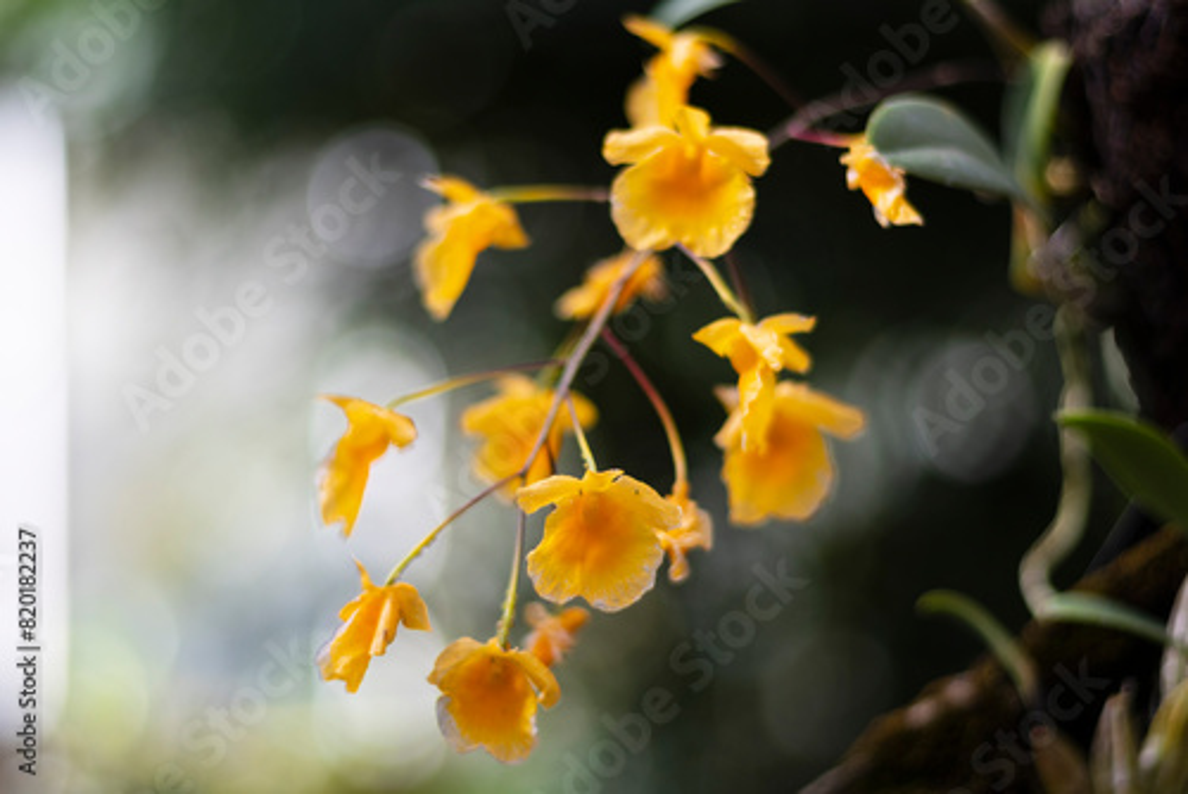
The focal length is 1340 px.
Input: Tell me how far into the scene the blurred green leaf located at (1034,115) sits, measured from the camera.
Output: about 12.8 inches
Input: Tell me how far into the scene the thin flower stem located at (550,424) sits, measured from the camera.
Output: about 9.1 inches
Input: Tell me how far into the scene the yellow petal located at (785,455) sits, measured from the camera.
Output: about 10.7 inches
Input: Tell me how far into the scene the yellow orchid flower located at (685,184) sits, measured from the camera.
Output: about 9.1 inches
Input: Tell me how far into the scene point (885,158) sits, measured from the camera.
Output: about 9.1 inches
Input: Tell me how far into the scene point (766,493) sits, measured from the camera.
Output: about 10.5 inches
